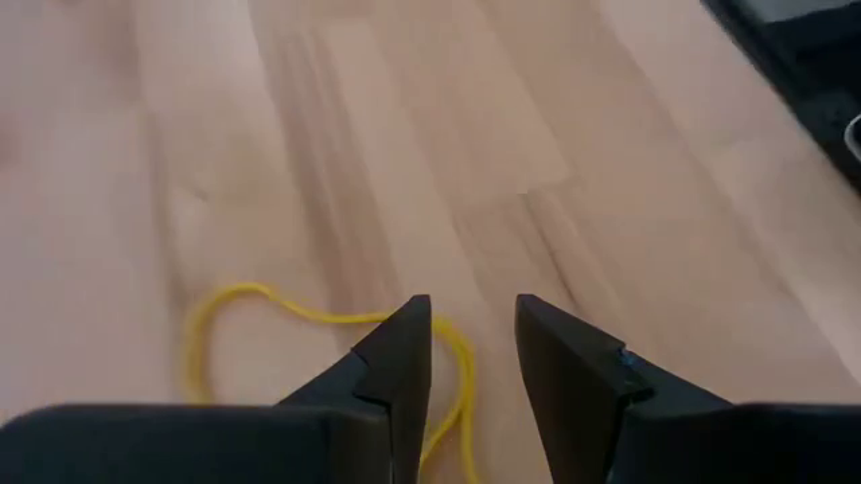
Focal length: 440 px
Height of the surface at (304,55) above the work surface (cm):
0
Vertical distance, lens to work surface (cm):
13
